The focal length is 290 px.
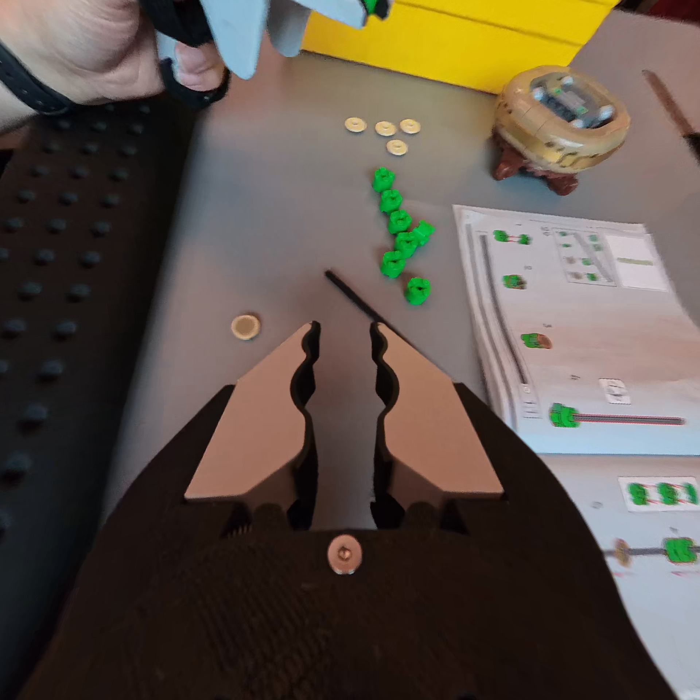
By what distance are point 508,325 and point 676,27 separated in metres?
0.638

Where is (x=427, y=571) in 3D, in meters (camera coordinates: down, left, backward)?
(0.036, -0.013, -0.048)

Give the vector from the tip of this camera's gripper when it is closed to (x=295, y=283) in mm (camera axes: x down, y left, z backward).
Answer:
(-32, 36, -47)

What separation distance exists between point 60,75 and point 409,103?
270mm

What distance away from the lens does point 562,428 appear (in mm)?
170

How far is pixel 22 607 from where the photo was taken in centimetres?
11.2

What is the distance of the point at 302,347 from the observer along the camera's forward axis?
11.3cm

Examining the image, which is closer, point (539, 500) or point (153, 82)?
point (539, 500)

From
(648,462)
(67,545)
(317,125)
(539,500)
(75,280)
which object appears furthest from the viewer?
(317,125)

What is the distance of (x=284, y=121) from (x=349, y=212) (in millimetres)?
111

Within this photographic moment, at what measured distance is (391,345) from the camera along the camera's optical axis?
11.3 centimetres

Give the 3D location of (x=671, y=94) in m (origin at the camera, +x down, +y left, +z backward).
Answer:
(-0.314, -0.394, -0.361)

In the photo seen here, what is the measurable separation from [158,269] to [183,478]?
168 mm

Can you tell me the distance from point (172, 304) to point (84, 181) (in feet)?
0.308

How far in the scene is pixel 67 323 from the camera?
0.492 ft

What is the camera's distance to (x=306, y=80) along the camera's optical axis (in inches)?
11.06

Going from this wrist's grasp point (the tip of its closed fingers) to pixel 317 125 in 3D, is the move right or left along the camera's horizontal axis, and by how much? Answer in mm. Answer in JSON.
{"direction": "left", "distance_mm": 28}

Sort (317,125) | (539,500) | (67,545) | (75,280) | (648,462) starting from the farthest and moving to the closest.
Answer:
(317,125) > (648,462) > (75,280) > (67,545) > (539,500)

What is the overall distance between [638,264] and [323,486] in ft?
1.002

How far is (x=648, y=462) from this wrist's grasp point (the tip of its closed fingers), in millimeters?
202

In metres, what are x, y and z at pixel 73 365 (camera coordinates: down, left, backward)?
(0.008, 0.135, -0.144)

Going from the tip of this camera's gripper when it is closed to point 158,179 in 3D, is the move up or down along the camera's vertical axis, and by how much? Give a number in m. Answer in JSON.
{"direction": "up", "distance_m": 0.100}

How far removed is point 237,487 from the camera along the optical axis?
0.212ft

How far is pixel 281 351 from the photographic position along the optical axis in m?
0.110

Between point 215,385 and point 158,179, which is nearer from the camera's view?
point 215,385

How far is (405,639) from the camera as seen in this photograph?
0.135ft
